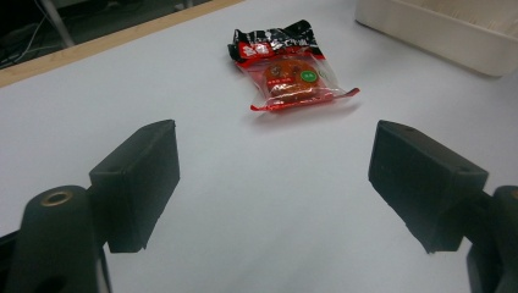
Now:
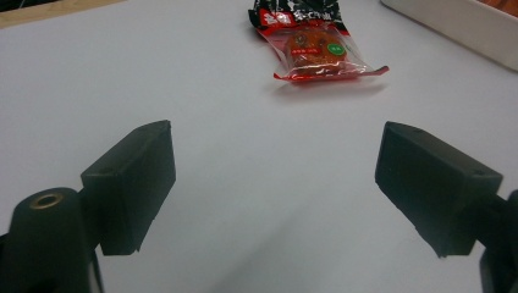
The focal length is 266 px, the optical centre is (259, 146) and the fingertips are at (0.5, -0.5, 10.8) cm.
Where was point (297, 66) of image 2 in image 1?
[272, 96]
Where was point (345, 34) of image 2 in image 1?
[320, 58]
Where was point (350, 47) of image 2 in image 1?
[323, 71]
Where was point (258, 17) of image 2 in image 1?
[237, 51]
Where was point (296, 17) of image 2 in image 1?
[273, 47]
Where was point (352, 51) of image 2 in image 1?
[325, 76]
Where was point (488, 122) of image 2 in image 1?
[461, 130]
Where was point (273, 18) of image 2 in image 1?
[251, 50]
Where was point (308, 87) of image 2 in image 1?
[285, 113]
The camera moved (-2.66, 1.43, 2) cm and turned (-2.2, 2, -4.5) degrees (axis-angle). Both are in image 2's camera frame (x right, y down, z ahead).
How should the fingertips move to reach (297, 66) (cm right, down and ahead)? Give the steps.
Same point in image 1: (272, 96)
Lens distortion: small
With the camera's turn undone = (272, 96) rotated by (2.2, -2, 4.5) degrees = (267, 86)
Shift in x = 267 - 297 = -30 px
Pixels from centre = 267 - 259 = 8 px
Depth = (focal length * move right - pixels from centre * move ahead) / shift = (266 * (-2.66) - 8 * 2) / (-30) = (-707.56 - 16) / (-30) = -723.56 / (-30) = 24.1 cm
Right of the camera = (x - centre x) * depth / focal length = (297 - 259) * 24.1 / 266 = 3.4 cm
Down from the camera = (y - centre y) * depth / focal length = (66 - 146) * 24.1 / 266 = -7.2 cm
Offset = (right, down, depth) - fingertips = (3.4, -7.2, 24.1) - (0.5, -0.5, 10.8) = (2.9, -6.7, 13.3) cm
Between the fingers? no
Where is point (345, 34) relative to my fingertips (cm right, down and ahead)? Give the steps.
Same point in image 1: (320, 58)
Lens distortion: small
With the camera's turn undone = (320, 58) rotated by (2.2, -2, 4.5) degrees = (318, 52)
Shift in x = 318 - 345 = -27 px
Pixels from centre = 318 - 259 = 59 px
Depth = (focal length * move right - pixels from centre * move ahead) / shift = (266 * (-2.66) - 59 * 2) / (-27) = (-707.56 - 118) / (-27) = -825.56 / (-27) = 30.6 cm
Right of the camera: about 10.0 cm
Down from the camera: about -13.0 cm
Offset = (right, down, depth) - fingertips = (10.0, -13.0, 30.6) - (0.5, -0.5, 10.8) = (9.5, -12.5, 19.8) cm
Between the fingers? no
